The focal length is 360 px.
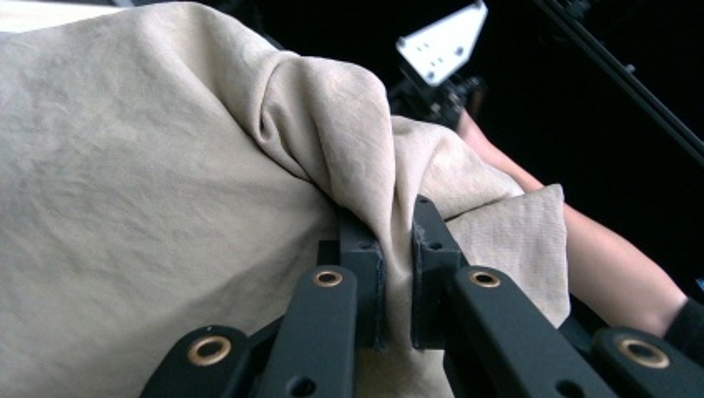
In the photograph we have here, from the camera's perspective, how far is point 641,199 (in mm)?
1158

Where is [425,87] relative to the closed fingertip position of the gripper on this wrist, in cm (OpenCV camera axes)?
(5.5, -10.6, 20.3)

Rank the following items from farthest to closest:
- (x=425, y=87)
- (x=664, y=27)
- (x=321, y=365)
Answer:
(x=664, y=27), (x=425, y=87), (x=321, y=365)

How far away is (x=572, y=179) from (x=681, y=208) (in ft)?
0.999

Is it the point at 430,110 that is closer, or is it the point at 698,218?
the point at 430,110

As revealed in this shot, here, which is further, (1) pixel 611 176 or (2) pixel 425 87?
(1) pixel 611 176

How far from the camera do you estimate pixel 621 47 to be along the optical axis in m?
1.094

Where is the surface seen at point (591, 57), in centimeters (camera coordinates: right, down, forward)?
(73.7, -43.7, 109.8)

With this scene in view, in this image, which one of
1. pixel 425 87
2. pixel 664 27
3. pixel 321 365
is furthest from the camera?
pixel 664 27

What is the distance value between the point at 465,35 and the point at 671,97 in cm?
112.7

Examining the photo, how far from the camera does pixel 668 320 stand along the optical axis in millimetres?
357

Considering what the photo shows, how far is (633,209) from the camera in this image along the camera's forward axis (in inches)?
46.73

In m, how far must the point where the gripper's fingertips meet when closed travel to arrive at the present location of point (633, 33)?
1.371

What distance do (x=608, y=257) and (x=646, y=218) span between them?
1063 mm

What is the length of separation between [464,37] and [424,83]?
0.180 ft

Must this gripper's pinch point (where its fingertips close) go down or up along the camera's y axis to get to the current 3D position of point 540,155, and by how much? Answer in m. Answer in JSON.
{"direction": "up", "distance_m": 0.169}

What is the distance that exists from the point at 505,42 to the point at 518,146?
0.376 m

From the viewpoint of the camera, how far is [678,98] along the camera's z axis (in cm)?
104.6

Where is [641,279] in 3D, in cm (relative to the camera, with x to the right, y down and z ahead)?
(29.7, 8.2, 36.7)

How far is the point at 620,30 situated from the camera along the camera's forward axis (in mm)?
1088

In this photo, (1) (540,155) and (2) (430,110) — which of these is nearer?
(2) (430,110)

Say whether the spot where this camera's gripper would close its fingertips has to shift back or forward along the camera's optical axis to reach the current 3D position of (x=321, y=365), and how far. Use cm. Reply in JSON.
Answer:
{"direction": "back", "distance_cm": 6.0}

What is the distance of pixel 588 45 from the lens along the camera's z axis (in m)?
1.103

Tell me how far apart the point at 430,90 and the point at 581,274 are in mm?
254

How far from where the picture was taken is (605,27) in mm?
1103

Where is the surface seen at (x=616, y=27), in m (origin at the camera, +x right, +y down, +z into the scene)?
(0.808, -0.526, 1.090)

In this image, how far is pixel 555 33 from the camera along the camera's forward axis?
1.155 meters
